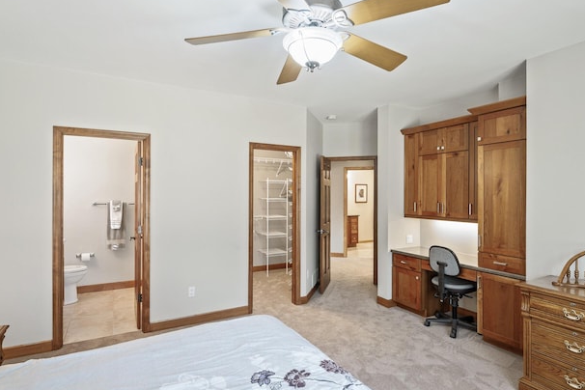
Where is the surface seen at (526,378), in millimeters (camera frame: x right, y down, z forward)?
(1695, 1330, 2285)

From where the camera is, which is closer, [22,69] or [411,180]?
[22,69]

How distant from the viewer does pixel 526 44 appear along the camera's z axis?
8.22 ft

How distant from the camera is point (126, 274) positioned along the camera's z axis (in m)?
5.01

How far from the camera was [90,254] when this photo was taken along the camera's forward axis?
473 centimetres

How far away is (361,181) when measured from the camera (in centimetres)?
926

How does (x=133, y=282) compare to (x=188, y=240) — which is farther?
(x=133, y=282)

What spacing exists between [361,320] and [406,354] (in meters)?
0.88

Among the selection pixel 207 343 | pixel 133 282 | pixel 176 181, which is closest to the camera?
pixel 207 343

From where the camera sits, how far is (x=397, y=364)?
2.73 metres

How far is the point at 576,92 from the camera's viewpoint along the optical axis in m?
2.48

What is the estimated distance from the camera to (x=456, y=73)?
3107 millimetres

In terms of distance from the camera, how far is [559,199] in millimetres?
2561

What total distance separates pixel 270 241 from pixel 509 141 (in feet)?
14.9

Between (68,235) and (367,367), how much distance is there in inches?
174

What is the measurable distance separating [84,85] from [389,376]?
3.81 m

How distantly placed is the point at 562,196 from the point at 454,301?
1442 mm

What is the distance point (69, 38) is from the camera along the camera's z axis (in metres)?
2.45

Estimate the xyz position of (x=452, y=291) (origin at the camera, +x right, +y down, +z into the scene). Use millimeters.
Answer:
(1649, 990, 3270)

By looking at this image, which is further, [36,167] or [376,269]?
[376,269]

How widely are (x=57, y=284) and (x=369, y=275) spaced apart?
465 centimetres

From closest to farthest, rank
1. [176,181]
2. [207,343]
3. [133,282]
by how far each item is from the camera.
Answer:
[207,343], [176,181], [133,282]

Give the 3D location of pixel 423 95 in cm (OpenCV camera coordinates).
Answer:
(156, -119, 378)
